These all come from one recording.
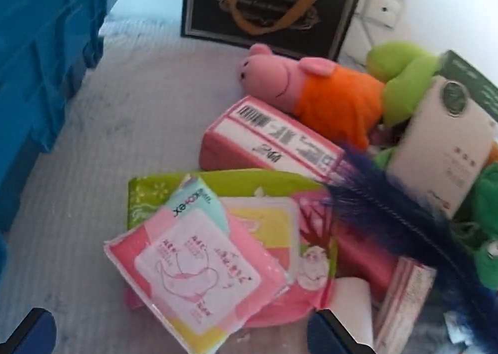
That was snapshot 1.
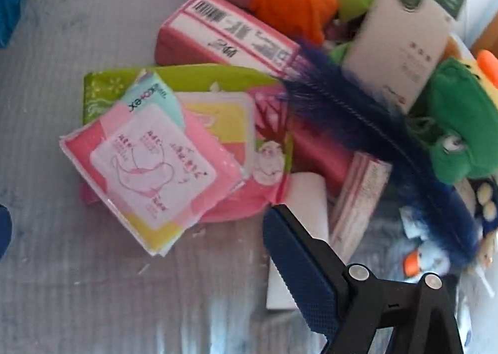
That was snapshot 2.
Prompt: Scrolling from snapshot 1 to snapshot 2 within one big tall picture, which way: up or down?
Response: down

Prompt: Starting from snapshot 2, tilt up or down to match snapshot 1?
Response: up

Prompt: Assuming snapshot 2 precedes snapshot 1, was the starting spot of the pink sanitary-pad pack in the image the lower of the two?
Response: no

